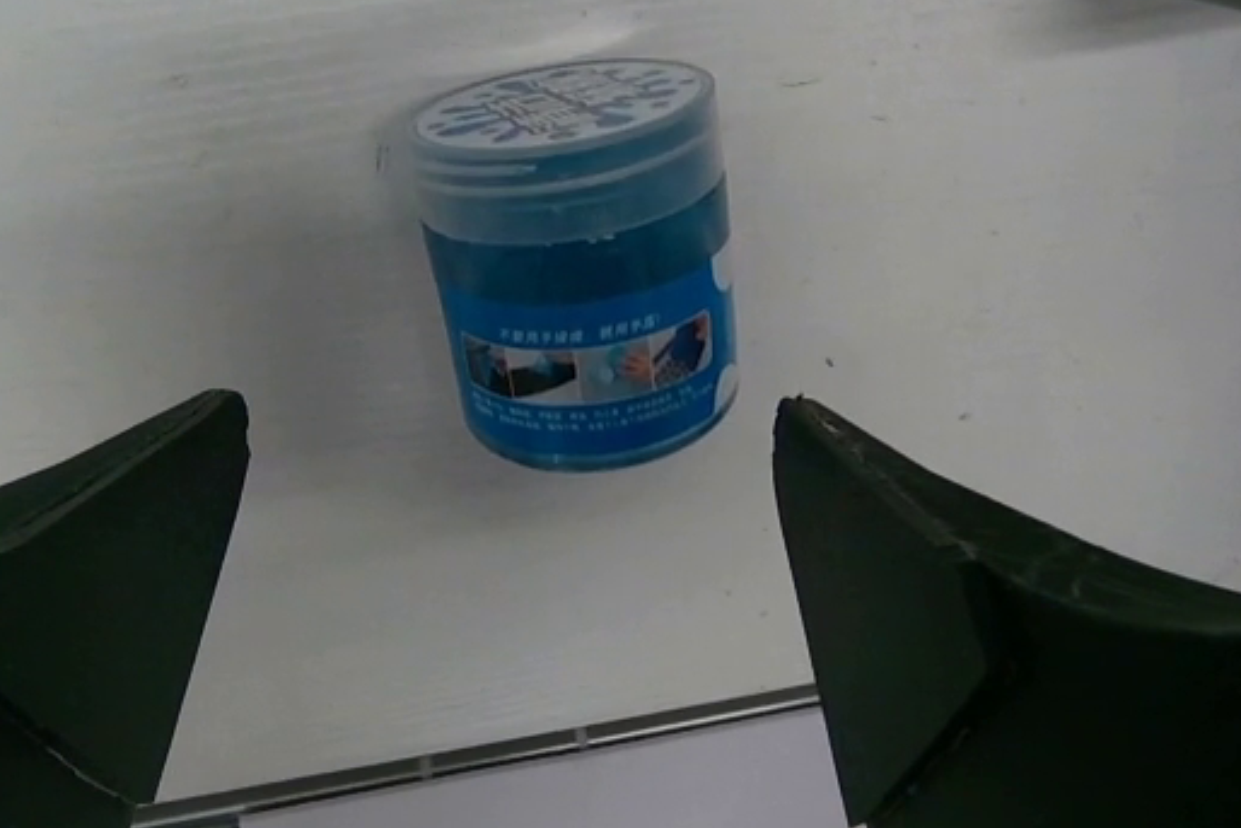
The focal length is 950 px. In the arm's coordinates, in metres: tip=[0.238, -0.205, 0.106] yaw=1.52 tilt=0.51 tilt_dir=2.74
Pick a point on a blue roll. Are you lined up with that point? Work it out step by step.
Blue roll: at (575, 264)
Going straight down, the gripper lands at: (475, 315)
Gap right in the image ≈ 0.018 m
Gap up in the image ≈ 0.013 m
Image right, in the arm's axes = (cos(yaw), sin(yaw)) = (cos(1.52), sin(1.52)) = (0.051, 0.999)
Image up, in the arm's axes = (-sin(yaw), cos(yaw)) = (-0.999, 0.051)
Move = gap right × image right + gap up × image up = 0.018 × (0.051, 0.999) + 0.013 × (-0.999, 0.051) = (-0.012, 0.019) m
New position = tip + move = (0.238, -0.205) + (-0.012, 0.019) = (0.226, -0.186) m
Distance to move = √((-0.012)² + 0.019²) = 0.022 m
Lined up (within 0.02 m)? 0.022 ≥ 0.02, so no
